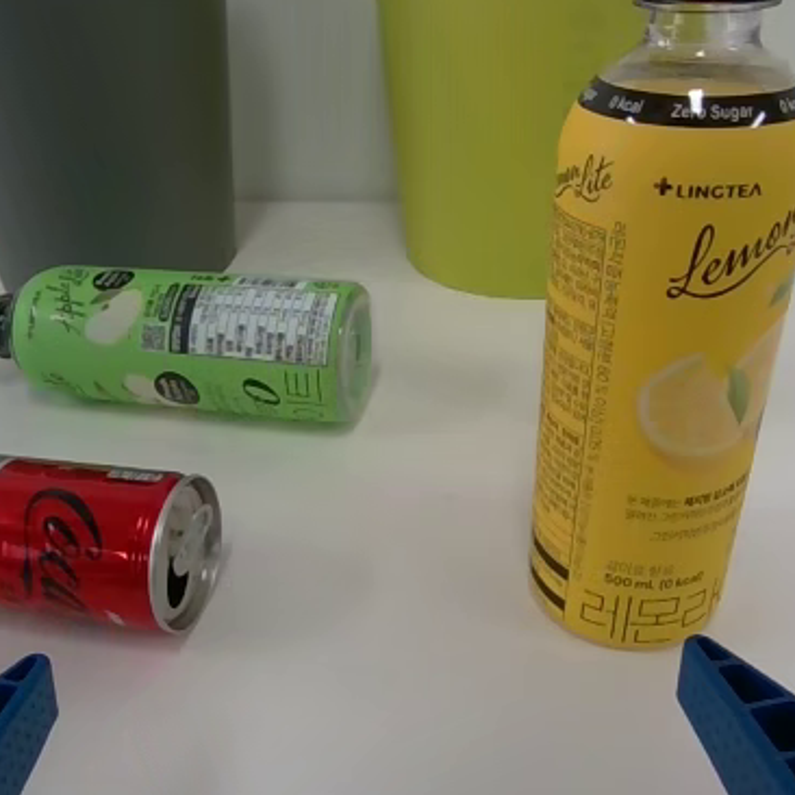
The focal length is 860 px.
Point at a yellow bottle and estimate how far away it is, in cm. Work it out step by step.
Pixel: (667, 357)
Opposite edges: (550, 240), (793, 288)
Size in pixels = √((793 − 550)² + (288 − 240)²) = 248 px
Real size ≈ 6.2 cm
Distance from the camera = focal length × real size ÷ size in pixels = 860 × 6.2 ÷ 248 = 21.5 cm
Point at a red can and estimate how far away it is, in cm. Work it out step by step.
Pixel: (51, 539)
Opposite edges: (42, 610), (61, 462)
Size in pixels = √((61 − 42)² + (610 − 462)²) = 149 px
Real size ≈ 4.9 cm
Distance from the camera = focal length × real size ÷ size in pixels = 860 × 4.9 ÷ 149 = 28.3 cm
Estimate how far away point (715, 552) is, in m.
0.254
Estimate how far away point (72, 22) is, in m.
0.416
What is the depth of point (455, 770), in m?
0.242
